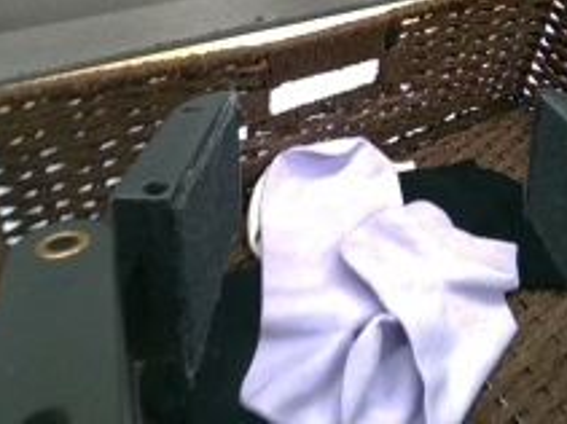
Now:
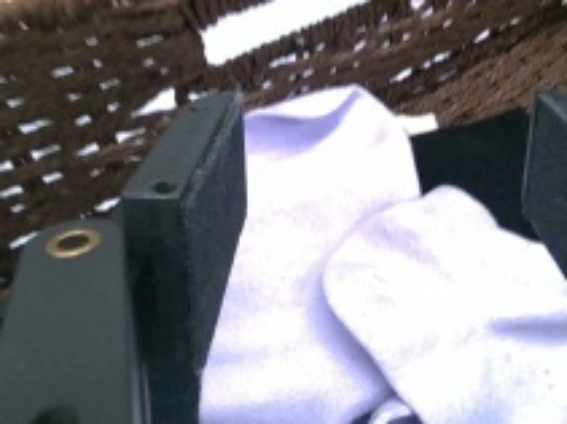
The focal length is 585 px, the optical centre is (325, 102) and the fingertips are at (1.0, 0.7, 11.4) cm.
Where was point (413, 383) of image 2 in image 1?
[396, 303]
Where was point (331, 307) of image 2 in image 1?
[346, 261]
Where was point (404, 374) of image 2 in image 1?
[391, 298]
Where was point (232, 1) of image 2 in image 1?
[291, 73]
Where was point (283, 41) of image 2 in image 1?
[317, 103]
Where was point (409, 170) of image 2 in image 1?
[396, 191]
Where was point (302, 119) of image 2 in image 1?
[326, 155]
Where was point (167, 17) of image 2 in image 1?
[253, 78]
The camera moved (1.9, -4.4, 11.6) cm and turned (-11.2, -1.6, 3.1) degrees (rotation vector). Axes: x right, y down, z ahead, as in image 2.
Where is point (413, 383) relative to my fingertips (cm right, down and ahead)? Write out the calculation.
In image 1: (396, 303)
Lens distortion: small
Corrected for the turn = (396, 303) rotated by (11.2, 1.6, -3.1) degrees = (416, 178)
Shift in y = 178 - 383 = -205 px
Pixels from centre = 178 - 102 = 76 px
Depth = (focal length × move down - pixels from centre × move ahead) / shift = (585 × (-4.4) - 76 × 11.6) / (-205) = (-2574 - 881.6) / (-205) = -3455.6 / (-205) = 16.9 cm
Right of the camera = (x - centre x) × depth / focal length = (413 - 325) × 16.9 / 585 = 2.5 cm
Down from the camera = (y - centre y) × depth / focal length = (383 - 102) × 16.9 / 585 = 8.1 cm
From the fingertips = (right, down, depth) - fingertips = (2.5, 8.1, 16.9) - (1.0, 0.7, 11.4) = (1.5, 7.4, 5.5) cm
Is that point where the fingertips would close? no
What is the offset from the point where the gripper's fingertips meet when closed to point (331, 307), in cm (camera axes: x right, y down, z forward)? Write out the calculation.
In image 1: (346, 261)
Lens distortion: small
Corrected for the turn = (346, 261) rotated by (11.2, 1.6, -3.1) degrees = (367, 141)
Shift in y = 141 - 307 = -166 px
Pixels from centre = 141 - 102 = 39 px
Depth = (focal length × move down - pixels from centre × move ahead) / shift = (585 × (-4.4) - 39 × 11.6) / (-166) = (-2574 - 452.4) / (-166) = -3026.4 / (-166) = 18.2 cm
Right of the camera = (x - centre x) × depth / focal length = (331 - 325) × 18.2 / 585 = 0.2 cm
Down from the camera = (y - centre y) × depth / focal length = (307 - 102) × 18.2 / 585 = 6.4 cm
From the fingertips = (right, down, depth) - fingertips = (0.2, 6.4, 18.2) - (1.0, 0.7, 11.4) = (-0.8, 5.7, 6.8) cm
Is that point where the fingertips would close? no
